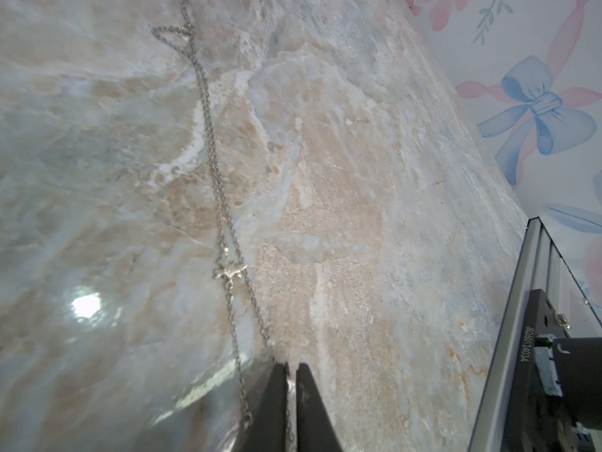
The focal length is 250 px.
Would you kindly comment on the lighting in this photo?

A bright light reflects off the glossy surface, leaving a white glare spot on the left.

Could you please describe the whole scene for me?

A thin metal chain with a small cross-like charm lies along a glossy, marbled surface in beige and grey. Dark gripper tips reach in from the bottom edge, and a metal rail with a black device sits at the lower right. Behind the surface is a pale background patterned with pink and blue bows.

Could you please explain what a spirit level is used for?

A spirit level is used to check whether a surface is perfectly horizontal or vertical.

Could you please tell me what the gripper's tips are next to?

A thin metal chain

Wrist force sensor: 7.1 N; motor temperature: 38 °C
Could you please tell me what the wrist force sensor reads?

The wrist force sensor reads 7.1 N.

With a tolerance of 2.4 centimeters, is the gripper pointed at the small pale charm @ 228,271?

no

